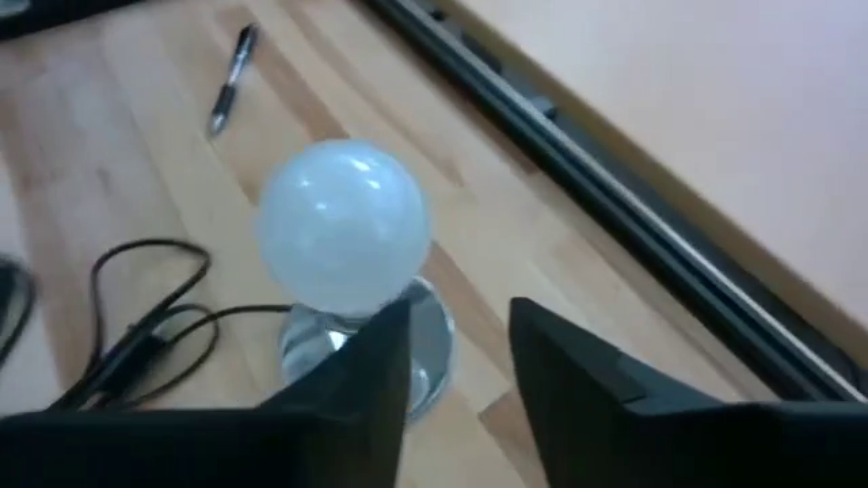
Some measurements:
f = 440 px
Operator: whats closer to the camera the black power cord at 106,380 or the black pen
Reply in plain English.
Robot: The black power cord is closer to the camera.
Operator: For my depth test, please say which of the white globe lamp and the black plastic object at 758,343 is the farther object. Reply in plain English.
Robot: I'd go with the black plastic object.
